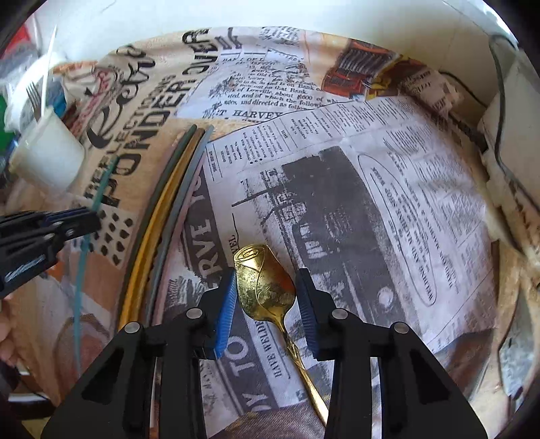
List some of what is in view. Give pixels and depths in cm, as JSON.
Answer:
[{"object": "cloth", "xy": [371, 169], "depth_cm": 14.8}, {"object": "gold spoon", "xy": [263, 284], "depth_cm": 10.6}]

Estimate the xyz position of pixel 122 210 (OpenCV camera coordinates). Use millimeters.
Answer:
(-123, -11, 150)

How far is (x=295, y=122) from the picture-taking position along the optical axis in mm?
170

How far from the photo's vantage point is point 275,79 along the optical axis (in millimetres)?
201

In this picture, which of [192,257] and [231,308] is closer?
[231,308]

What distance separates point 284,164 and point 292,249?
0.07 m

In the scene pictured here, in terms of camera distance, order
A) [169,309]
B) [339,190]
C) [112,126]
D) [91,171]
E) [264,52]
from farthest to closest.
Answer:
[264,52] → [112,126] → [91,171] → [339,190] → [169,309]

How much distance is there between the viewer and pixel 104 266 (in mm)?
133

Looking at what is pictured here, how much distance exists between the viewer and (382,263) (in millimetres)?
123

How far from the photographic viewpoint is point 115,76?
25.6 cm

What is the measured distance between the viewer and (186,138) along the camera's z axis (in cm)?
16.8

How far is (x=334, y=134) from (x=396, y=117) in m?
0.09

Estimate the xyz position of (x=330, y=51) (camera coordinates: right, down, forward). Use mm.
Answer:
(85, -219, 190)

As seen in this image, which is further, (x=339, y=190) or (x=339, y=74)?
(x=339, y=74)

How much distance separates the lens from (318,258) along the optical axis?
0.13 m

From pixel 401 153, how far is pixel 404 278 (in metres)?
0.11

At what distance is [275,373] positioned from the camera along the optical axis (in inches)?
4.09

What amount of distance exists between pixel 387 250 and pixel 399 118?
15.7 centimetres
